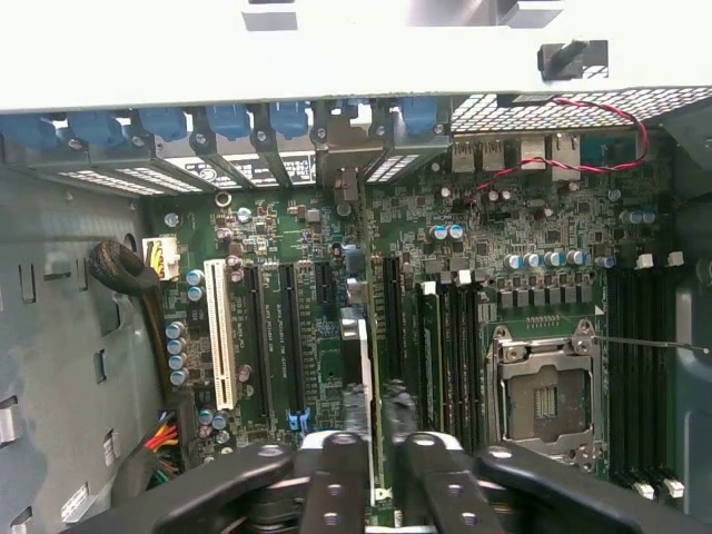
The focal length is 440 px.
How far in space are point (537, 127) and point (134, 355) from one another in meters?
0.244

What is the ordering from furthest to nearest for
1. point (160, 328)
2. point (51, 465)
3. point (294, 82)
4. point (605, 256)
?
1. point (605, 256)
2. point (160, 328)
3. point (51, 465)
4. point (294, 82)

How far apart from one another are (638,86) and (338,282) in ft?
0.588

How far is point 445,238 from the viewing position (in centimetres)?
26.6

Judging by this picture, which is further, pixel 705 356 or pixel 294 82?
pixel 705 356

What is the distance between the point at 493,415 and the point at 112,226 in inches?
9.58

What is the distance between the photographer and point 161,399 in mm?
263

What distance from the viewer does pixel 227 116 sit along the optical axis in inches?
5.32

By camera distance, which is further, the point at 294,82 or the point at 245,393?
the point at 245,393

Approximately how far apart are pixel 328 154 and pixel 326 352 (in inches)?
5.67

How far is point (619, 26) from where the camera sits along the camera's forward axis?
0.115 meters

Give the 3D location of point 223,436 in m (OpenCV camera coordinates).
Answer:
(-0.079, 0.099, 0.262)

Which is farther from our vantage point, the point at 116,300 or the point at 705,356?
the point at 705,356

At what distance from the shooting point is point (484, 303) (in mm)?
272

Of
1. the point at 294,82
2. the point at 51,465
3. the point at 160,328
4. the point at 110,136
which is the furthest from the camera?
the point at 160,328

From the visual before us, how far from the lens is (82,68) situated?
0.105 meters

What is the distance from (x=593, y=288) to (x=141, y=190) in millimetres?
271

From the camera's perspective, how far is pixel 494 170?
26.4 cm

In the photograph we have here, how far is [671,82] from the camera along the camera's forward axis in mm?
117

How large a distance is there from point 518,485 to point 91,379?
0.179 metres

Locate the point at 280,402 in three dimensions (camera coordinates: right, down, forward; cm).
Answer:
(-4.5, 7.9, 26.6)

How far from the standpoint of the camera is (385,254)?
0.869 ft

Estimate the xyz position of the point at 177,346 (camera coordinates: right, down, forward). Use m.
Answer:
(-0.102, 0.043, 0.251)
